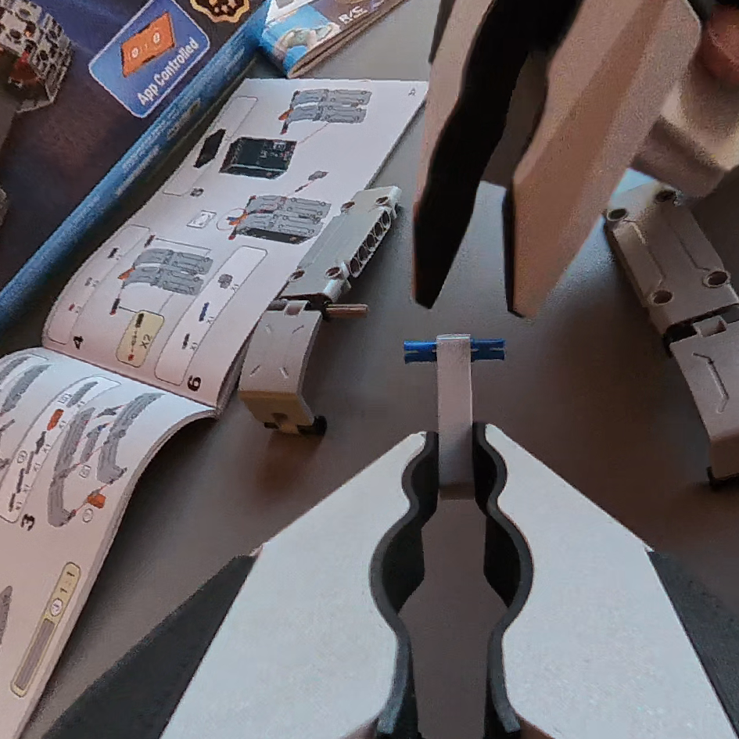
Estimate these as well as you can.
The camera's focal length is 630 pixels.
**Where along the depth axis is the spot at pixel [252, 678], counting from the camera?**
2.9 inches

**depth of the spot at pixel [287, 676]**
2.9 inches

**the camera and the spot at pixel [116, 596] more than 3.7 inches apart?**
Yep

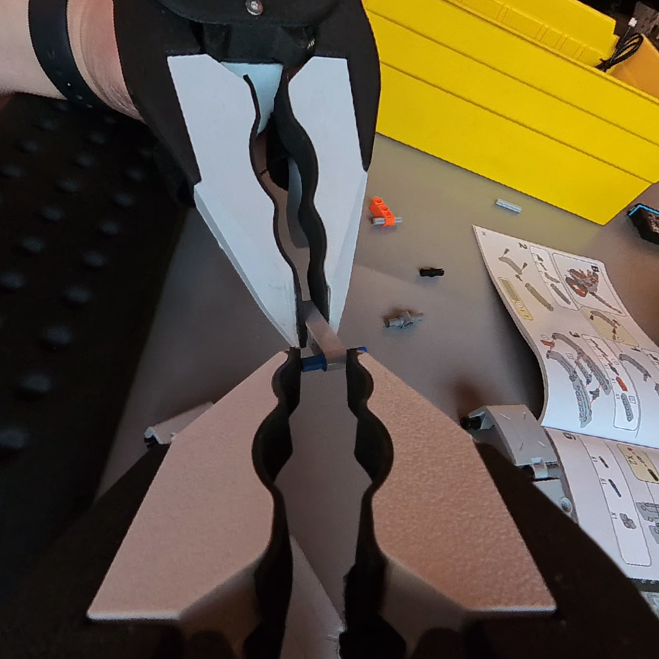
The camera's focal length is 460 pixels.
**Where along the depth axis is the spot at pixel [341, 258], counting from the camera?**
6.9 inches

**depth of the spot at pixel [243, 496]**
3.1 inches

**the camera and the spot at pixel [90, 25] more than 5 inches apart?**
Yep

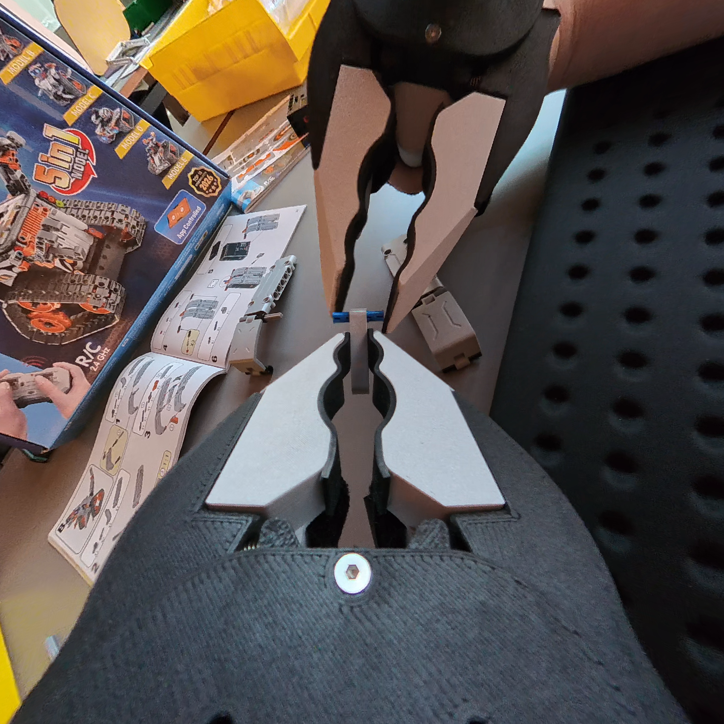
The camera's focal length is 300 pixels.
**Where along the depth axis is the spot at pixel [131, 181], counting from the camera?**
11.5 inches

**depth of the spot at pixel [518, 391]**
5.5 inches

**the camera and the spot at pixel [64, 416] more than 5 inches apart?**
Yep

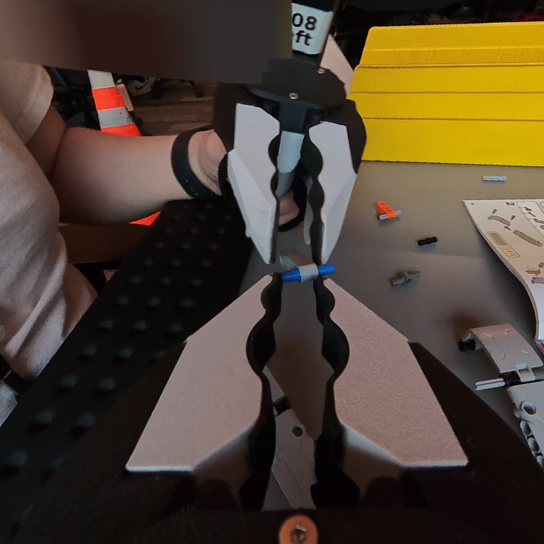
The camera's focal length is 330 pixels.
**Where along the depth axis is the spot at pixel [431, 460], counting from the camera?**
2.3 inches

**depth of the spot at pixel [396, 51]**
19.6 inches

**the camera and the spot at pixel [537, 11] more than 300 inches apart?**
Nope

